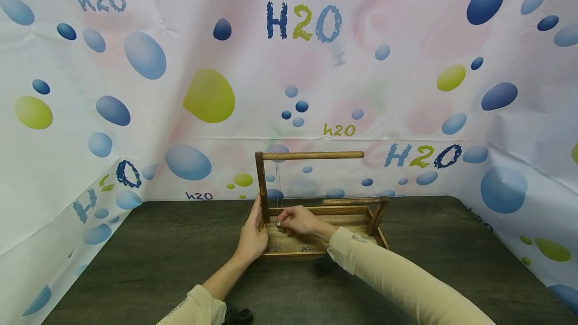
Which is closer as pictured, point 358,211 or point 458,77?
point 458,77

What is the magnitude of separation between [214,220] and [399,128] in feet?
1.835

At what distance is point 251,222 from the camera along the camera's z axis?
1.586ft

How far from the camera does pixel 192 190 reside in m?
0.638

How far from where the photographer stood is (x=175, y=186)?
0.624 metres

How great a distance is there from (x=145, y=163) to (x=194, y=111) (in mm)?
184

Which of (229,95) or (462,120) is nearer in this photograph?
(229,95)

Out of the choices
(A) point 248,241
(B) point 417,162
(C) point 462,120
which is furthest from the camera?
(B) point 417,162

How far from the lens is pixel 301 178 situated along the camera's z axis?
2.046 ft

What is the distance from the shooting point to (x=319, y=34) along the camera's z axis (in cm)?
38.9

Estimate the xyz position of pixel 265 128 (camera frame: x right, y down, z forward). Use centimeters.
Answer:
(-5.9, -8.8, 50.9)

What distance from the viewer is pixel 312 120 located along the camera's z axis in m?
0.503

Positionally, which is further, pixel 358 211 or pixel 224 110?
pixel 358 211

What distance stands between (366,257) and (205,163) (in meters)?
0.450

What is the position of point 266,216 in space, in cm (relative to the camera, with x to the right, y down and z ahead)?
(-6.2, 16.2, 57.4)

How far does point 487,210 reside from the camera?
57.6 centimetres

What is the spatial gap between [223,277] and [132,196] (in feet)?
1.226

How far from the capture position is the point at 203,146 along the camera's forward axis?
0.538m

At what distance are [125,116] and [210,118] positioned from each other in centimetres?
16.7

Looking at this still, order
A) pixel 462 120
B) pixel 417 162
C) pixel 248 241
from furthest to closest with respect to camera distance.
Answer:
pixel 417 162
pixel 462 120
pixel 248 241

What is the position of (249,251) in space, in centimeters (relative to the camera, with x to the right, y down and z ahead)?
(-8.1, 20.0, 42.8)

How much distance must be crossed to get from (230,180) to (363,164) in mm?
384

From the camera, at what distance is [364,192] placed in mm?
668
